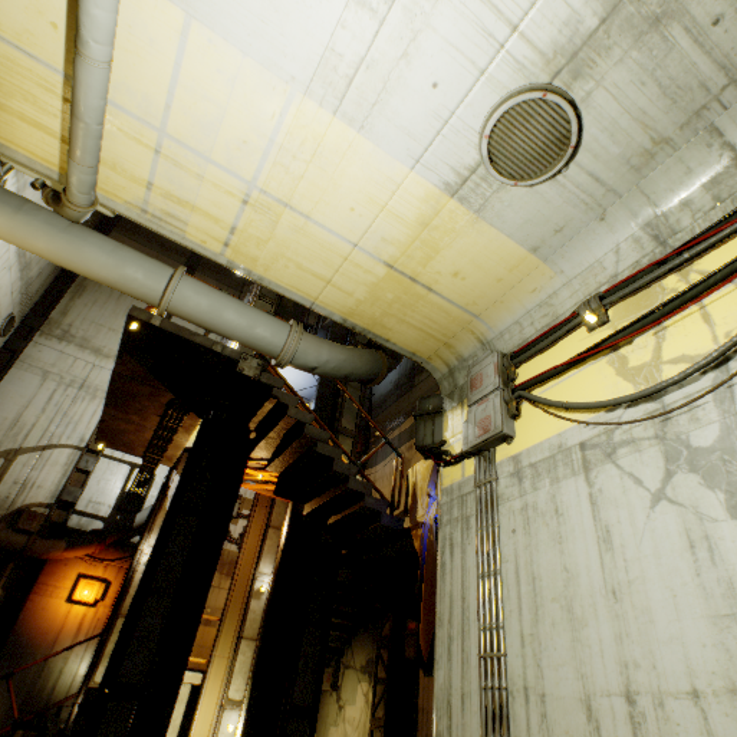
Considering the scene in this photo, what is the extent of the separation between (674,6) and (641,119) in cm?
74

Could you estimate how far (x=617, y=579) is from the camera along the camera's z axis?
3.21 m

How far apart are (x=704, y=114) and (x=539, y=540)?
3755mm

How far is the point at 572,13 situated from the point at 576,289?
2.39 meters

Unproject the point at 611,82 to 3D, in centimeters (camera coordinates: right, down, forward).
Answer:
(189, -221, 360)

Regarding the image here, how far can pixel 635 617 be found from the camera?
2996mm

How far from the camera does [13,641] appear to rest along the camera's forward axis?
11.7m

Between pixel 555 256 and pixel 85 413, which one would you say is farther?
pixel 85 413

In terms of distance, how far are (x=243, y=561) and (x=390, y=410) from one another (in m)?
6.61

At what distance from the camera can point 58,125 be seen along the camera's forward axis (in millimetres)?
4463

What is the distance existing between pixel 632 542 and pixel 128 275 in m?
5.42

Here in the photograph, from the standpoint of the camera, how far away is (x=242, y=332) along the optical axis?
561cm

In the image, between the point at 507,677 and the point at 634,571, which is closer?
the point at 634,571

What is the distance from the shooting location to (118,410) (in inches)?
420

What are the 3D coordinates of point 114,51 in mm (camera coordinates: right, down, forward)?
(-2048, -2555, 3909)

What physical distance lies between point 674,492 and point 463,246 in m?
3.03

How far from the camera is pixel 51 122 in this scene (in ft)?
14.6

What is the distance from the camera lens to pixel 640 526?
10.6 feet

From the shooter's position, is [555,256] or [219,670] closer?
[555,256]

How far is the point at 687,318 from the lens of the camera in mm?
3615

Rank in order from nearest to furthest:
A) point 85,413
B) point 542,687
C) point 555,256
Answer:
point 542,687 < point 555,256 < point 85,413

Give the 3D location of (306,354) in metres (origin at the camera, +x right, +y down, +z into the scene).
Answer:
(-0.78, -0.17, 5.88)

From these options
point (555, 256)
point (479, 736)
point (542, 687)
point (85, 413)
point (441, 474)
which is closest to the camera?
point (542, 687)
